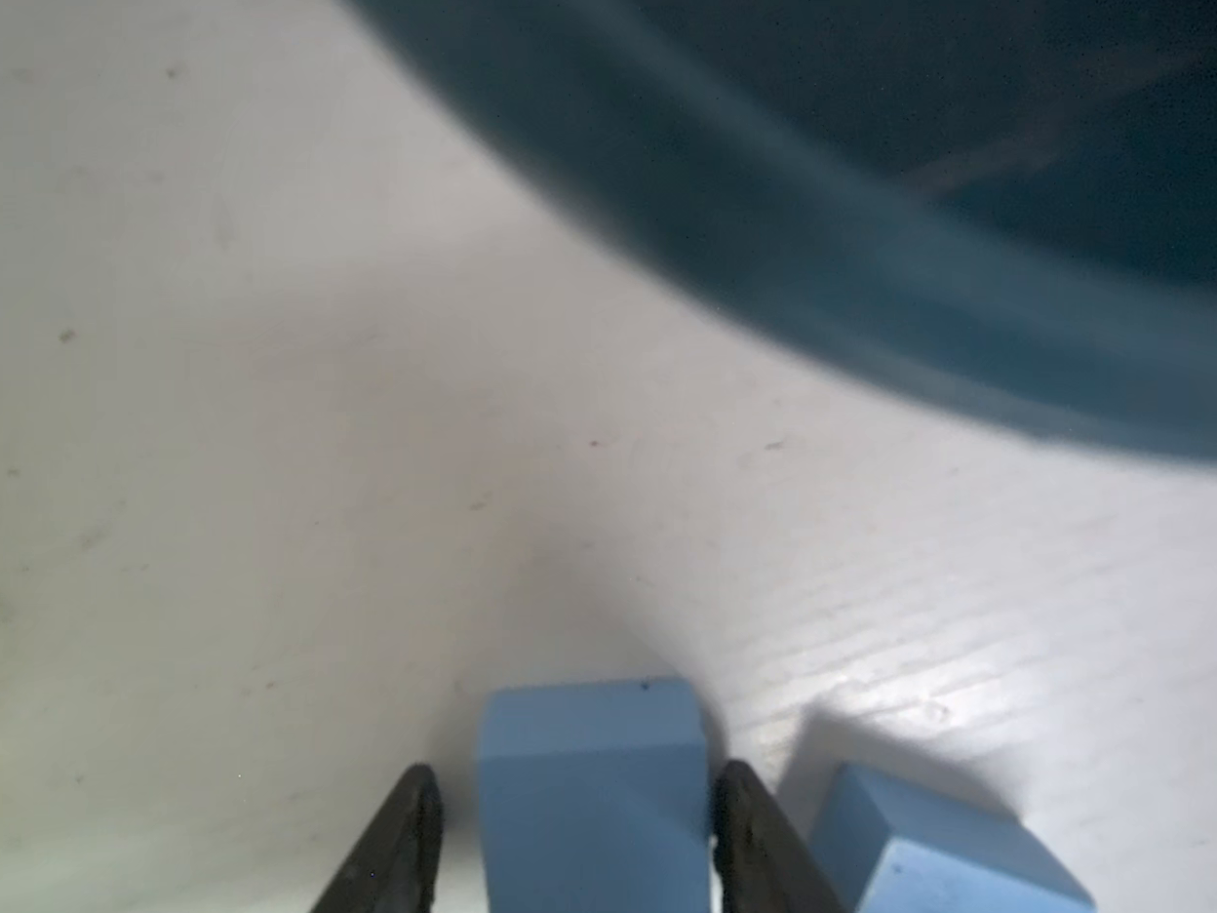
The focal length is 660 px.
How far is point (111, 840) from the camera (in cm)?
9.7
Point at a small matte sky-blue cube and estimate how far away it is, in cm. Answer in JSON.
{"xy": [592, 754], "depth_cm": 8.4}
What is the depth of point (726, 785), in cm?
9.0
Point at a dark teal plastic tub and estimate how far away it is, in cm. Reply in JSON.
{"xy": [930, 103], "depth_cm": 8.0}
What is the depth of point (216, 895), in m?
0.10
